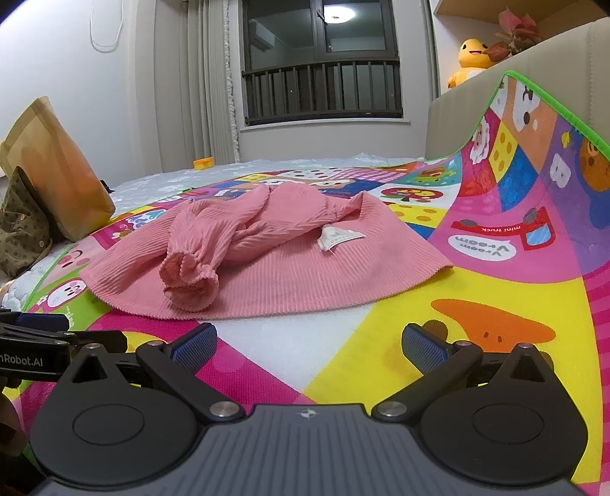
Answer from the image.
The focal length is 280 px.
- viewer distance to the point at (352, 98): 2173 mm
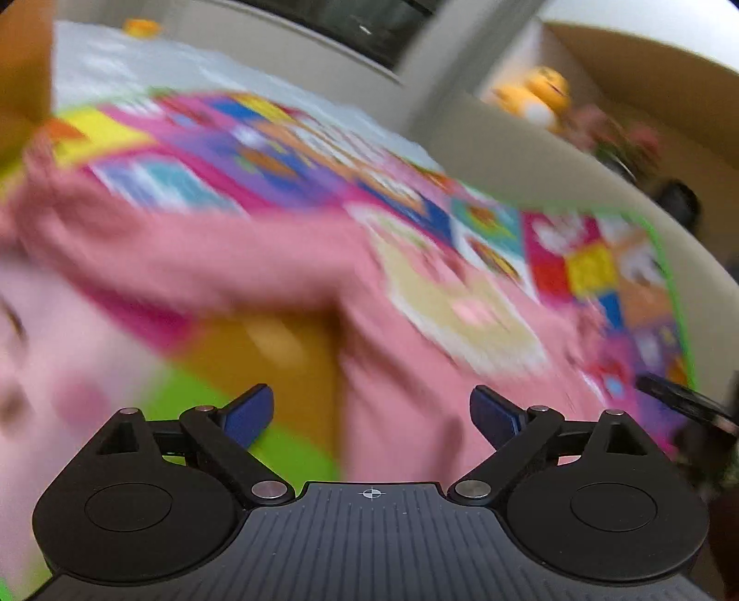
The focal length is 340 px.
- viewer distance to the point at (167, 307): 167 mm
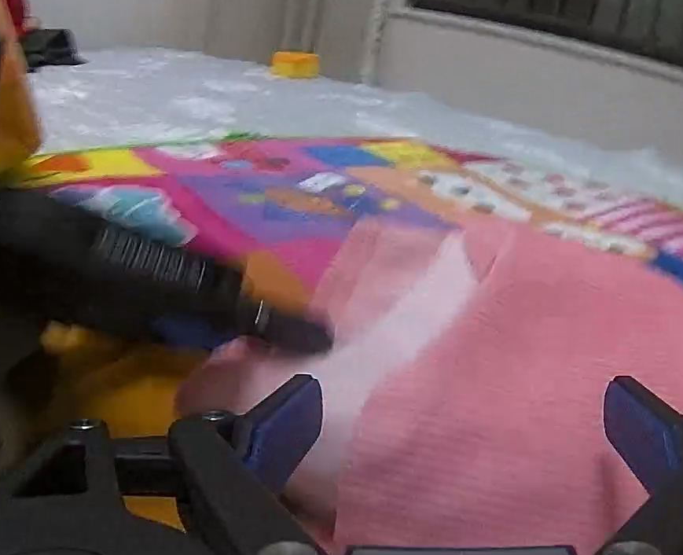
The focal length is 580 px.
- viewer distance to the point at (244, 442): 109 mm
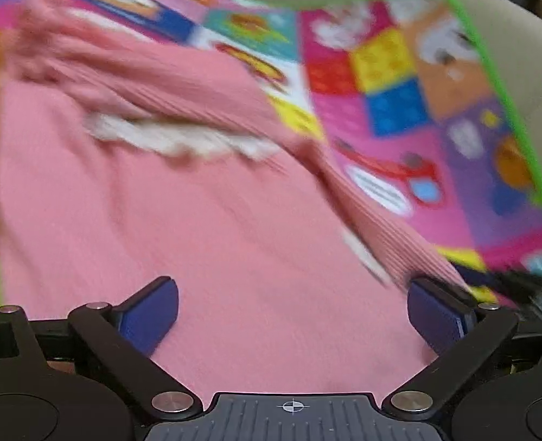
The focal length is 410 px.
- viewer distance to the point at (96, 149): 203 mm
